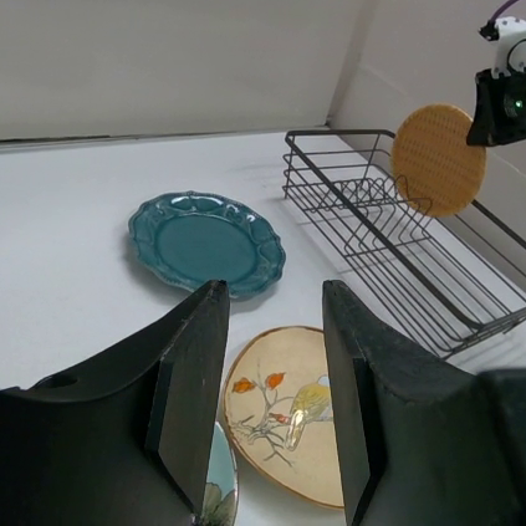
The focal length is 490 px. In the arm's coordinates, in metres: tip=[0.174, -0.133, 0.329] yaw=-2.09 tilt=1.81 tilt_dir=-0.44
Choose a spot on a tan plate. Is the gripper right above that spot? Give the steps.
Tan plate: pixel (276, 401)
Going straight down, the gripper lands: below the image
Gap right in the image ≈ 0.091 m
Gap up in the image ≈ 0.187 m
Image right, in the arm's axes = (cos(yaw), sin(yaw)) = (cos(-2.09), sin(-2.09)) = (-0.496, -0.868)
Image up, in the arm's axes = (-sin(yaw), cos(yaw)) = (0.868, -0.496)
Move = gap right × image right + gap up × image up = 0.091 × (-0.496, -0.868) + 0.187 × (0.868, -0.496) = (0.117, -0.172) m
Target = tip + move = (0.174, -0.133) + (0.117, -0.172) = (0.291, -0.305) m
Distance to move = √(0.117² + (-0.172)²) = 0.208 m
Lined up (within 0.02 m)? 0.208 ≥ 0.02, so no
